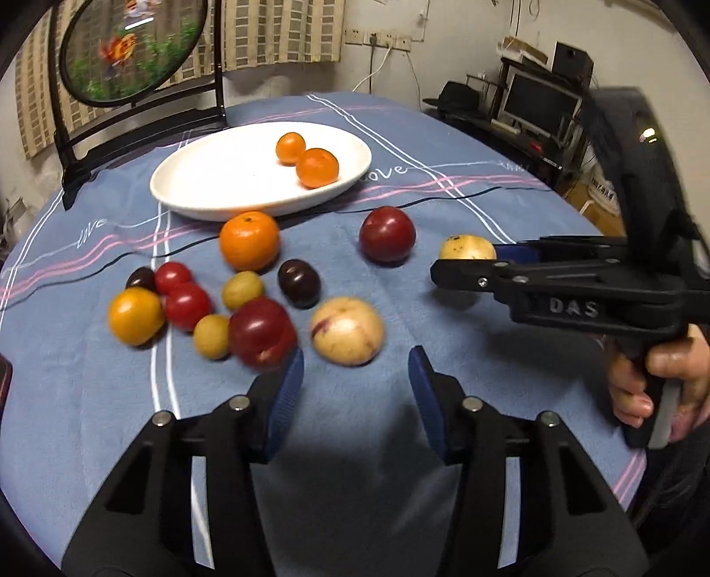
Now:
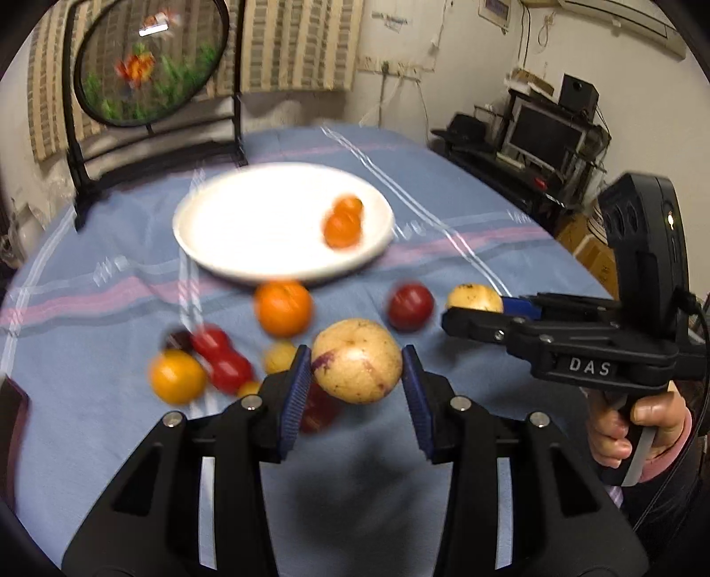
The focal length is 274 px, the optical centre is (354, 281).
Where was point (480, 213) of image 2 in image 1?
[469, 160]
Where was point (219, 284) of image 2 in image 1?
[192, 231]
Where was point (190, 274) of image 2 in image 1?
[165, 227]
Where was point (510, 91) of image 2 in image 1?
[503, 60]
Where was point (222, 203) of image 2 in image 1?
[202, 161]
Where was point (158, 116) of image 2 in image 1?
[142, 91]
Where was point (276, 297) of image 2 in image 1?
[239, 225]
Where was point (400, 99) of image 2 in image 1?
[390, 70]
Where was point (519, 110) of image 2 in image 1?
[512, 78]
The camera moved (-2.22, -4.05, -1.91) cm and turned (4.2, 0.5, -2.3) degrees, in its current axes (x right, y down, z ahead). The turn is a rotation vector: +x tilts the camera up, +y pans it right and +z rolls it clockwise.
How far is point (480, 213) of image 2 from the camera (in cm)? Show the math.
Same point in image 1: (469, 160)
Lens distortion: too large to triangulate
Estimated depth: about 38.4 cm
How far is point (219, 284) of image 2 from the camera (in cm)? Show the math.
Same point in image 1: (192, 231)
Lens distortion: too large to triangulate
Estimated depth: about 23.7 cm
